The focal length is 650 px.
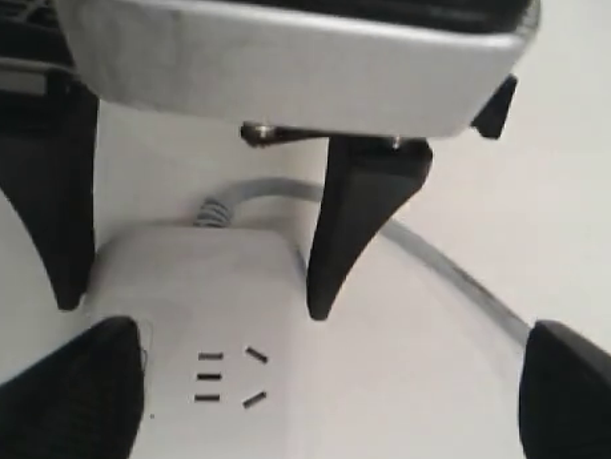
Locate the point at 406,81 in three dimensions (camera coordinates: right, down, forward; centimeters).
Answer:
(1.6, -2.4, 10.5)

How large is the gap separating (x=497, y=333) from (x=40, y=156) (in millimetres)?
166

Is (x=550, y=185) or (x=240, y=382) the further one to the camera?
(x=550, y=185)

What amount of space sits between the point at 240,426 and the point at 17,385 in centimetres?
12.1

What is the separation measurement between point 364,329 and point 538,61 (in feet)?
0.484

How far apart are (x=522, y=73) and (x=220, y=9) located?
0.226 meters

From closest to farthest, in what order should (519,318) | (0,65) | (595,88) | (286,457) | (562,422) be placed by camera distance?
(562,422)
(0,65)
(286,457)
(519,318)
(595,88)

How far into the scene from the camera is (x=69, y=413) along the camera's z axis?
0.279 feet

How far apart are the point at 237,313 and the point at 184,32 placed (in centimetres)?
13.3

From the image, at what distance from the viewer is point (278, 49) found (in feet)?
0.322

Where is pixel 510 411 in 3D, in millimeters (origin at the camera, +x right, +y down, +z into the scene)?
(34, 30, 110)

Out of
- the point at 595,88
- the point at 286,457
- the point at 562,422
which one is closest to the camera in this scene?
the point at 562,422

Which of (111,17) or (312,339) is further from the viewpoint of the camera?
(312,339)

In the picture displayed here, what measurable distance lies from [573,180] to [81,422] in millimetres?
234

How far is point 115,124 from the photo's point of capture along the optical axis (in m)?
0.266

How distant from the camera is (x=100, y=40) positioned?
0.317 ft

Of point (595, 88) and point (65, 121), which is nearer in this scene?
point (65, 121)

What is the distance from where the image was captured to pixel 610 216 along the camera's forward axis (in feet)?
0.866

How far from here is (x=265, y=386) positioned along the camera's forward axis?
0.208 m

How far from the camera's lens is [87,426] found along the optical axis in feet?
0.283

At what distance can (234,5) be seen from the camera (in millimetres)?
93

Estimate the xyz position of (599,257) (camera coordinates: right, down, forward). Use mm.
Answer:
(116, 11, 257)

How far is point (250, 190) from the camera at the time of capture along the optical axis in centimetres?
25.9
